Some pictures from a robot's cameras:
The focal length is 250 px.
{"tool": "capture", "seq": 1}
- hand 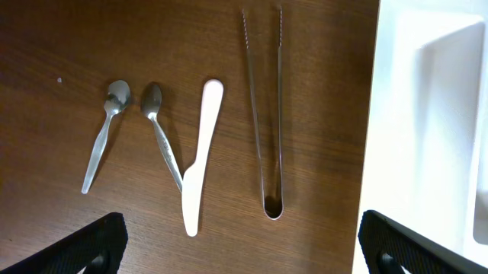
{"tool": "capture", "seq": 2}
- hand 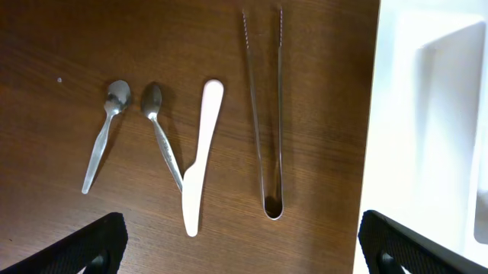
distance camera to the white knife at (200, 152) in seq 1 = 0.277 m.
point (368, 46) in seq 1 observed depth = 0.270 m.
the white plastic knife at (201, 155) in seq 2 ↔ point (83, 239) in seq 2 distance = 0.205 m.
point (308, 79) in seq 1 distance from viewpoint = 0.273 m.
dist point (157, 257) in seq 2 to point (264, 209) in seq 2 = 0.134 m.
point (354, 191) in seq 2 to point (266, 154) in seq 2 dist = 0.102 m.
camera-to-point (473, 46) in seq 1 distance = 0.219 m.
